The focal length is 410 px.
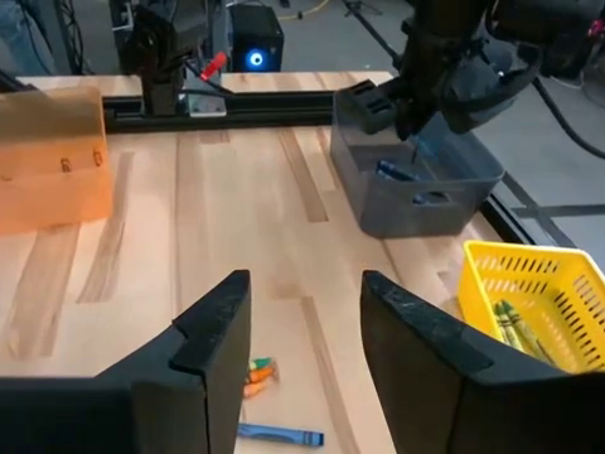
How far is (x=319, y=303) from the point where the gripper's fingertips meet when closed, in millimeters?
269

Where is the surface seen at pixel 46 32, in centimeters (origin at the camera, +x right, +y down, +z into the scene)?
(-92.1, -70.0, 139.5)

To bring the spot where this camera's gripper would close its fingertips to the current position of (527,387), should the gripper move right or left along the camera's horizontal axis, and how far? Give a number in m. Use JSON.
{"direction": "right", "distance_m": 0.024}

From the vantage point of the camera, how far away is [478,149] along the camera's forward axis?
17.95 inches

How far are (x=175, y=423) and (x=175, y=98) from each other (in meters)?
0.56

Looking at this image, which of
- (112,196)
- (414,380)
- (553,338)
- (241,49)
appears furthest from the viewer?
(241,49)

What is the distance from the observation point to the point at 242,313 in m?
0.08

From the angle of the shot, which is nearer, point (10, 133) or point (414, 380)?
point (414, 380)

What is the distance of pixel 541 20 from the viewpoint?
316 millimetres

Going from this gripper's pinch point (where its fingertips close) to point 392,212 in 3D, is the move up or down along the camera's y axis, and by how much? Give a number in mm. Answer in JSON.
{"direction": "up", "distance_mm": 32}

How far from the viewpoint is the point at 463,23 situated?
0.34 meters

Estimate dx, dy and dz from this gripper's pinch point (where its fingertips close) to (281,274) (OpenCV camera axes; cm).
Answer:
(-2.4, 2.7, 28.4)

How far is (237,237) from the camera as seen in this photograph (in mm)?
423

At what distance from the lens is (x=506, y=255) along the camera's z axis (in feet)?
1.23

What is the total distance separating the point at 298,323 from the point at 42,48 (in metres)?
1.66

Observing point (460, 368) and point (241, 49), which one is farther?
point (241, 49)

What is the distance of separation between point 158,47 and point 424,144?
1.194 ft

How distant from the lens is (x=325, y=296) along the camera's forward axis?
381 mm

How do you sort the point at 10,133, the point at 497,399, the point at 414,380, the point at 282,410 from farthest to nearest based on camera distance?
the point at 10,133 → the point at 282,410 → the point at 414,380 → the point at 497,399

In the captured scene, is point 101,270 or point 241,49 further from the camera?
point 241,49

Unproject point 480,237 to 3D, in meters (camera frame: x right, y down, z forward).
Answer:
(0.195, 0.012, 0.463)

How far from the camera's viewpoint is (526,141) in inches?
93.27

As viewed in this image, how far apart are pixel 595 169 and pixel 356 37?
1933 mm

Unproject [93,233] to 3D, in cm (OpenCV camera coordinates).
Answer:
(-21.3, 0.7, 40.5)

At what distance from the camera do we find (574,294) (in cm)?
37.6

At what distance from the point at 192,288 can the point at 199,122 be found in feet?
0.92

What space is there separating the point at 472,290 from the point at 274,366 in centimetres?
17.6
